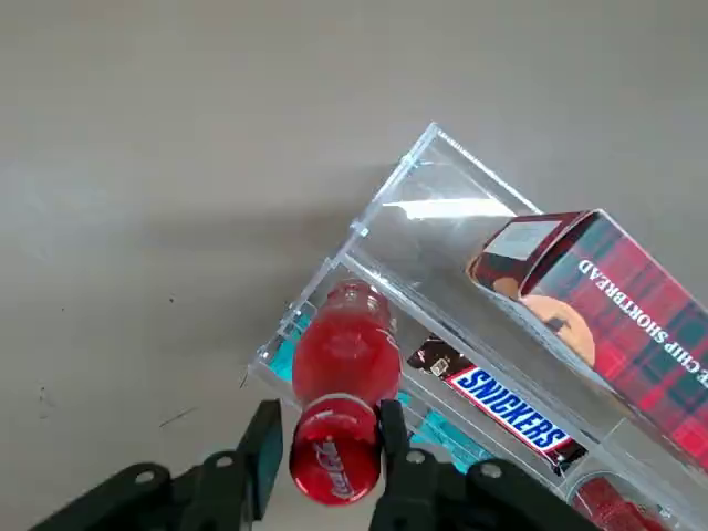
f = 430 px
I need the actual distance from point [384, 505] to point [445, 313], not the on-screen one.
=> 15.4 cm
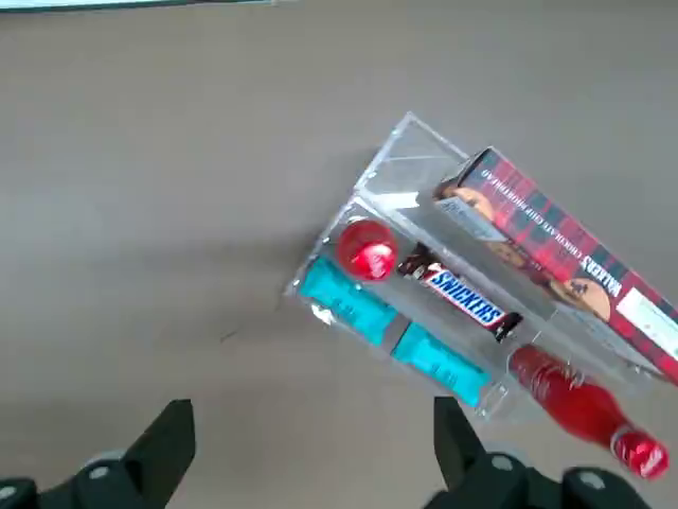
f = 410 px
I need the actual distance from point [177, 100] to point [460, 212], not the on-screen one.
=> 38.6 cm
